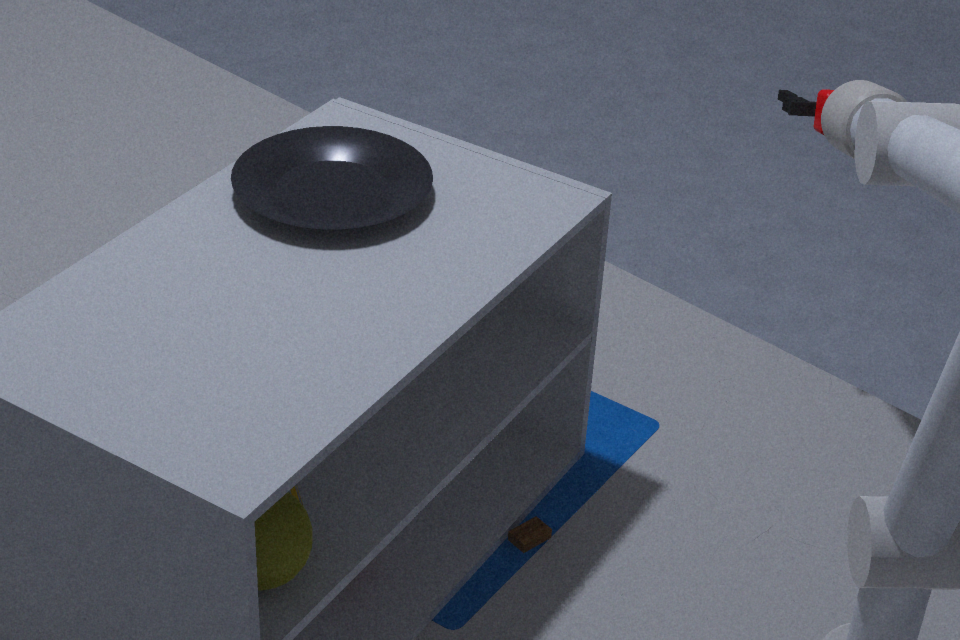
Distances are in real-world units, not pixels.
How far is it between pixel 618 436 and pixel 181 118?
2.529ft

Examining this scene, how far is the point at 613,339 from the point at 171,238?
55.8cm

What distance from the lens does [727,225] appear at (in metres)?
3.008

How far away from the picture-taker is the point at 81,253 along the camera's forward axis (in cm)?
176.0

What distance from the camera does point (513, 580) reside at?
138.6 centimetres

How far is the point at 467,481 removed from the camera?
4.826 ft

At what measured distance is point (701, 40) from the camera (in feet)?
11.929

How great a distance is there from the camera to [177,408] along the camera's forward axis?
110.4 centimetres

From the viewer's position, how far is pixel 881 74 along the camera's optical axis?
3538 mm

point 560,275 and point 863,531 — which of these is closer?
point 863,531

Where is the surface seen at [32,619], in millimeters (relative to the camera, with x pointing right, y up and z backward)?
(-339, -227, -1233)

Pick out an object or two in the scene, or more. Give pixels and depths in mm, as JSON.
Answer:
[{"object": "plate", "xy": [331, 177], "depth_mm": 1352}]

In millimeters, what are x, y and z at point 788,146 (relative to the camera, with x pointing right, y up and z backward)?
(618, 348, -3260)

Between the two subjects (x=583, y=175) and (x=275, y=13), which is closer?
(x=583, y=175)

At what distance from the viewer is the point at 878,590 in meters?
1.215

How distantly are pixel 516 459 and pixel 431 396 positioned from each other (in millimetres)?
180

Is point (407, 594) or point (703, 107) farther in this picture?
point (703, 107)

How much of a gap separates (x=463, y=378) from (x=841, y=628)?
0.369 metres
